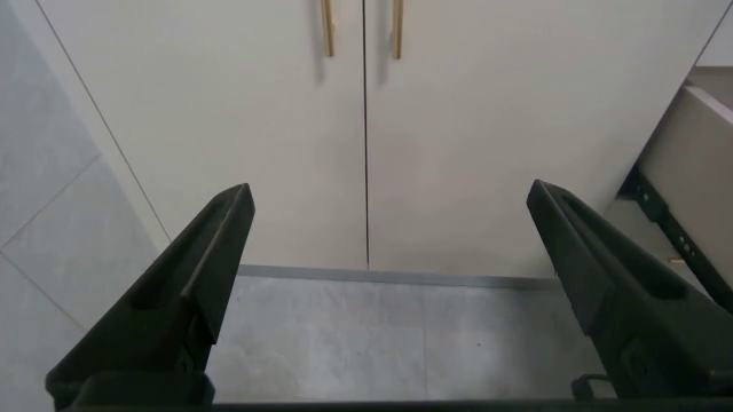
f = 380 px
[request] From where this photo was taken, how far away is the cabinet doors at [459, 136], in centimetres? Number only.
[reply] 53.3
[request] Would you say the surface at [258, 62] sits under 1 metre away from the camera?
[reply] yep
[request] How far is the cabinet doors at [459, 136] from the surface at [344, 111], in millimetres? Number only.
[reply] 168
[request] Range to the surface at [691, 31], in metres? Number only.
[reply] 0.419
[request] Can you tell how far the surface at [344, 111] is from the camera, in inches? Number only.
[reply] 20.4
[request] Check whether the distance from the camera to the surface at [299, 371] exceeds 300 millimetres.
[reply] yep
